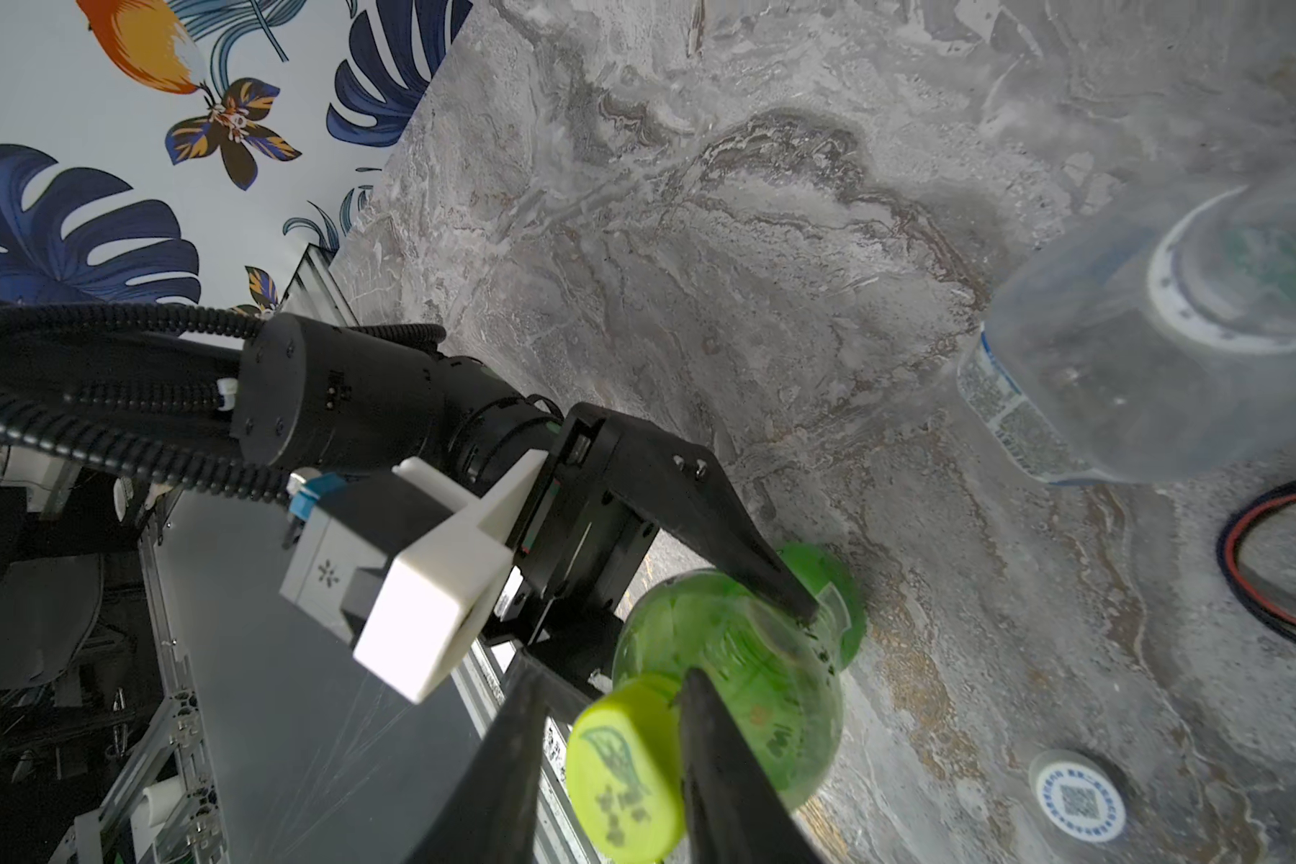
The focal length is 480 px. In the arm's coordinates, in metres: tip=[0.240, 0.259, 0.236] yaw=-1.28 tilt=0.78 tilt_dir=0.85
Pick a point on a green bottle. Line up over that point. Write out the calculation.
Green bottle: pixel (700, 622)
Where the gripper would land: (640, 682)
Error right in the image ≈ 0.002 m
Error up in the image ≈ 0.006 m
Image right, in the arm's axes = (cos(yaw), sin(yaw)) = (cos(-1.28), sin(-1.28)) = (0.287, -0.958)
Image up, in the arm's axes = (-sin(yaw), cos(yaw)) = (0.958, 0.287)
Move = error right × image right + error up × image up = 0.002 × (0.287, -0.958) + 0.006 × (0.958, 0.287) = (0.006, 0.000) m
New position = tip + move = (0.240, 0.259) + (0.006, 0.000) = (0.246, 0.259) m
Length of the move = √(0.006² + 0.000²) = 0.006 m
Already lined up (within 0.02 m)? 0.006 < 0.02, so yes
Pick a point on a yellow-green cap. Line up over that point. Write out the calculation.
Yellow-green cap: pixel (623, 769)
Where the gripper would land: (640, 682)
Error right in the image ≈ -0.001 m
Error up in the image ≈ -0.014 m
Image right, in the arm's axes = (cos(yaw), sin(yaw)) = (cos(-1.28), sin(-1.28)) = (0.287, -0.958)
Image up, in the arm's axes = (-sin(yaw), cos(yaw)) = (0.958, 0.287)
Move = error right × image right + error up × image up = -0.001 × (0.287, -0.958) + (-0.014) × (0.958, 0.287) = (-0.014, -0.003) m
New position = tip + move = (0.240, 0.259) + (-0.014, -0.003) = (0.226, 0.256) m
Length of the move = √((-0.014)² + (-0.003)²) = 0.014 m
Already lined up (within 0.02 m)? 0.014 < 0.02, so yes
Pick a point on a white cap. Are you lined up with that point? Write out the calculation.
White cap: pixel (1078, 796)
Where the gripper would land: (640, 682)
Error right in the image ≈ 0.119 m
Error up in the image ≈ -0.078 m
Image right, in the arm's axes = (cos(yaw), sin(yaw)) = (cos(-1.28), sin(-1.28)) = (0.287, -0.958)
Image up, in the arm's axes = (-sin(yaw), cos(yaw)) = (0.958, 0.287)
Move = error right × image right + error up × image up = 0.119 × (0.287, -0.958) + (-0.078) × (0.958, 0.287) = (-0.041, -0.136) m
New position = tip + move = (0.240, 0.259) + (-0.041, -0.136) = (0.199, 0.123) m
Length of the move = √((-0.041)² + (-0.136)²) = 0.142 m
Lined up (within 0.02 m)? 0.142 ≥ 0.02, so no
